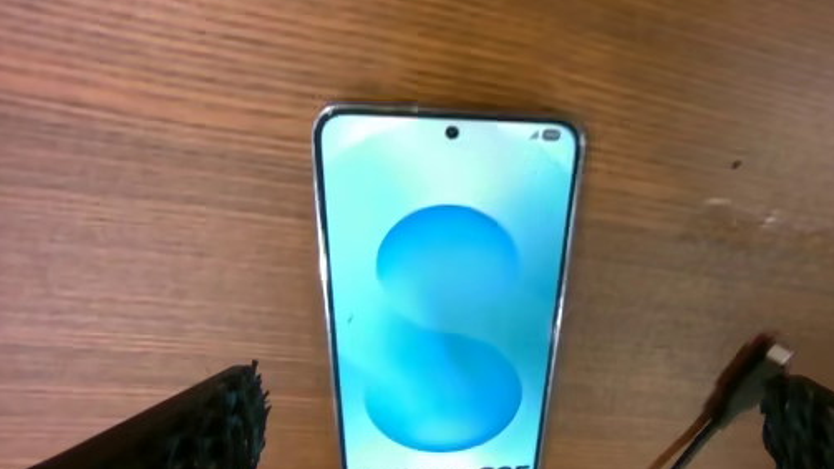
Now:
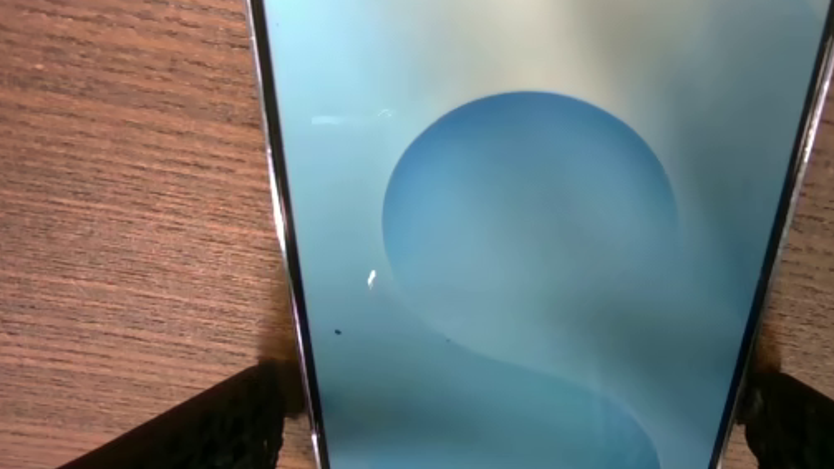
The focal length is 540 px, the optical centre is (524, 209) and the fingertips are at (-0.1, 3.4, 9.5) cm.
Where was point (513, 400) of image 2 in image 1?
[437, 352]
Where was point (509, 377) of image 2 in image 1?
[434, 339]
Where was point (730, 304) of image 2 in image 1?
[545, 295]
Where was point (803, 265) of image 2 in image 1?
[583, 273]
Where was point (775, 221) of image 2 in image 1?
[563, 254]
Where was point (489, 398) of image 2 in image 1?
[424, 352]
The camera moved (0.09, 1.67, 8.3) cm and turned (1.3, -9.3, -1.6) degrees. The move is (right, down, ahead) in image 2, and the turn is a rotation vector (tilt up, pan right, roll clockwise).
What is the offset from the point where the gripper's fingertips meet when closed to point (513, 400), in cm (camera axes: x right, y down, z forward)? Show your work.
Same point in image 1: (437, 352)
Lens distortion: small
Without the rotation = (437, 352) rotated by (-1.3, 9.3, 1.6) degrees = (521, 362)
Parallax in y = 362 − 400 = -38 px
Pixels from centre = 362 − 209 = 153 px
Depth = (focal length × move down − pixels from centre × move ahead) / parallax = (540 × 1.67 − 153 × 8.3) / (-38) = (901.8 − 1269.9) / (-38) = -368.1 / (-38) = 9.7 cm
Right of the camera = (x − centre x) × depth / focal length = (513 − 524) × 9.7 / 540 = -0.2 cm
Down from the camera = (y − centre y) × depth / focal length = (400 − 209) × 9.7 / 540 = 3.4 cm
Offset = (right, down, depth) − fingertips = (-0.2, 3.4, 9.7) − (-0.1, 3.4, 9.5) = (-0.1, 0.0, 0.2) cm
Would the fingertips close on that exact spot? yes
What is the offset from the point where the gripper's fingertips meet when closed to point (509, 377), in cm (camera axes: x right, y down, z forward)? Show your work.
Same point in image 1: (434, 339)
Lens distortion: small
Without the rotation = (434, 339) rotated by (-1.3, 9.3, 1.6) degrees = (518, 349)
Parallax in y = 349 − 377 = -28 px
Pixels from centre = 349 − 209 = 140 px
Depth = (focal length × move down − pixels from centre × move ahead) / parallax = (540 × 1.67 − 140 × 8.3) / (-28) = (901.8 − 1162) / (-28) = -260.2 / (-28) = 9.3 cm
Right of the camera = (x − centre x) × depth / focal length = (509 − 524) × 9.3 / 540 = -0.3 cm
Down from the camera = (y − centre y) × depth / focal length = (377 − 209) × 9.3 / 540 = 2.9 cm
Offset = (right, down, depth) − fingertips = (-0.3, 2.9, 9.3) − (-0.1, 3.4, 9.5) = (-0.2, -0.5, -0.2) cm
Would the fingertips close on that exact spot? yes
